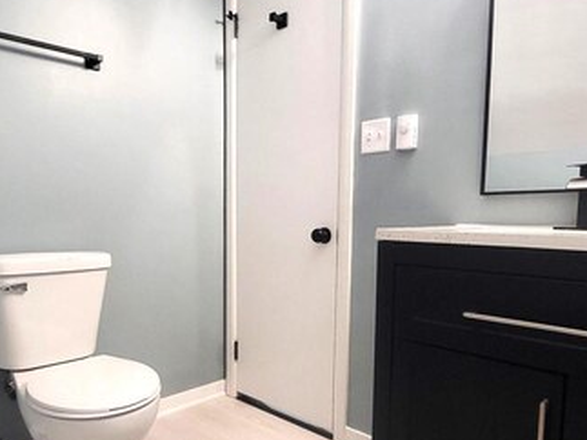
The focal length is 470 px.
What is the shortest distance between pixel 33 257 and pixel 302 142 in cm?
109

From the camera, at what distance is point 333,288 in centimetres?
185

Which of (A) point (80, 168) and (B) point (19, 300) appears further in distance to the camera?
(A) point (80, 168)

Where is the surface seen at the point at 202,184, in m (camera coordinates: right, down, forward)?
(-0.42, -0.15, 2.16)

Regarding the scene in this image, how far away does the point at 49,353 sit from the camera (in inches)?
56.7

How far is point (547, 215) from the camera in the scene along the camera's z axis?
1.40 meters

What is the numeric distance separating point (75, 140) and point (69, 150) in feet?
0.14

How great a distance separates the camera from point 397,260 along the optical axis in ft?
3.89

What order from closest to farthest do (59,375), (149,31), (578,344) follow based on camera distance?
1. (578,344)
2. (59,375)
3. (149,31)

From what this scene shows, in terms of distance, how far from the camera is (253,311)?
7.06 ft

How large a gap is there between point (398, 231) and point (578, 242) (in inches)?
14.6

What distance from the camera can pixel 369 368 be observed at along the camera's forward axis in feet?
5.74

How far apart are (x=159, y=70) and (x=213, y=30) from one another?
1.20ft

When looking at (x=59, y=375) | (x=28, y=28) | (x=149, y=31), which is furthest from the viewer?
(x=149, y=31)

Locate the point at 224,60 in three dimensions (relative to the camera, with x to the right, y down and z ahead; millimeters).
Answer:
(-329, -714, 2227)

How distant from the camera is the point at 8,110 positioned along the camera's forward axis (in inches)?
61.9

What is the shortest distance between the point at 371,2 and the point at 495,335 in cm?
126

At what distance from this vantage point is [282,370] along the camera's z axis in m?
2.03

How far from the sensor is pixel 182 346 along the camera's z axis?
2.09 meters

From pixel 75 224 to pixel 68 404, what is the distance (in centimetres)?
81

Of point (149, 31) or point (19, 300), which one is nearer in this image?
point (19, 300)

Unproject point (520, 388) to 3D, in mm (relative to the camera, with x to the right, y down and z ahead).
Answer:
(469, 356, 996)
